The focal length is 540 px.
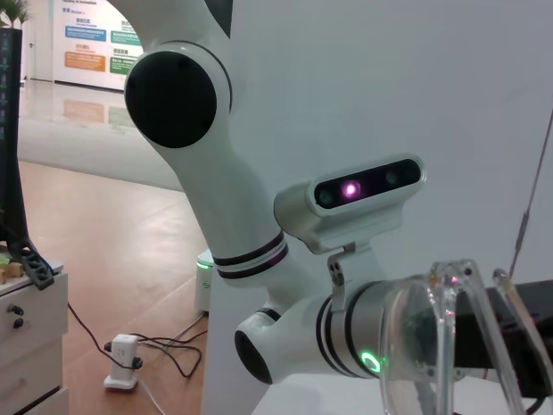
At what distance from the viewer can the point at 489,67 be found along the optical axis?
0.585m

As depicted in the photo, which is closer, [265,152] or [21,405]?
[265,152]

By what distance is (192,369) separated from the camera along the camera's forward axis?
187.6 cm

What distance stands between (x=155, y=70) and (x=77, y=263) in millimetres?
2419

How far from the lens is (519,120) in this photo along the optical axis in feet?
1.918

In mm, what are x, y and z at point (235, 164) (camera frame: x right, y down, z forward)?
(-29, -30, 379)

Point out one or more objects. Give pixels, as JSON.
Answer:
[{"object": "glasses", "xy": [436, 337]}]

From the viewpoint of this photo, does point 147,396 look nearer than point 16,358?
No

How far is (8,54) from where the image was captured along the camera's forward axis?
0.986 meters

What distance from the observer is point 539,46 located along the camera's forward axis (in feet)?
1.846

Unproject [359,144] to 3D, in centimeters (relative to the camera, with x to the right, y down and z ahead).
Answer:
(10.1, -7.7, 65.8)

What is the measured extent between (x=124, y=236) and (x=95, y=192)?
80.3 cm

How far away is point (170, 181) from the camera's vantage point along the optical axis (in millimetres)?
4061

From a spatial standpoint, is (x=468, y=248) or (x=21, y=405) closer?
(x=468, y=248)

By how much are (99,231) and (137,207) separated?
0.511 meters

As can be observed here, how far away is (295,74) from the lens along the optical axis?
66.9 cm

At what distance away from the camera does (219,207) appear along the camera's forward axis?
0.379 metres

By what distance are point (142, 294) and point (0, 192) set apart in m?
1.412
